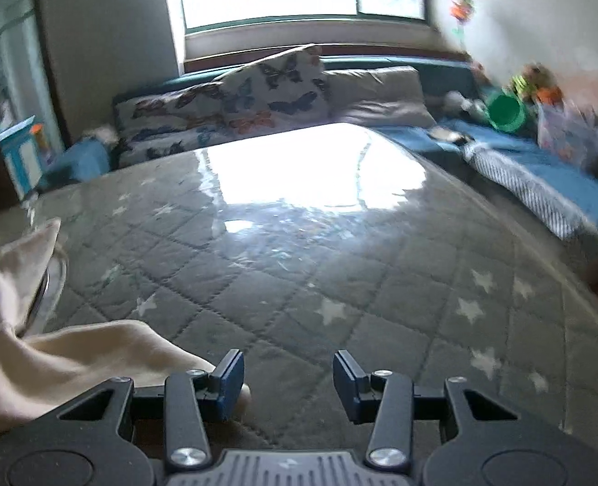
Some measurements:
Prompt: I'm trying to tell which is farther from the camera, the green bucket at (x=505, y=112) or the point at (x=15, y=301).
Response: The green bucket at (x=505, y=112) is the farther one.

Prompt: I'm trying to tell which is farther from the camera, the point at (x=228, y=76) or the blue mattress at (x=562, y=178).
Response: The point at (x=228, y=76) is the farther one.

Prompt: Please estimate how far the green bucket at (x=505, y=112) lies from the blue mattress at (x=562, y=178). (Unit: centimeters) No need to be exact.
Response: I'd say 69 cm.

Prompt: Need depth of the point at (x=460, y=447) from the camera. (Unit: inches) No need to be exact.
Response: It's about 2 in away.

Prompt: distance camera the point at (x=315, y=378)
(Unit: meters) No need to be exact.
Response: 0.19 m, roughly.

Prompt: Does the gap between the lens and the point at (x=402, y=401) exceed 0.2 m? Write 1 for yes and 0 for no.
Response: 0

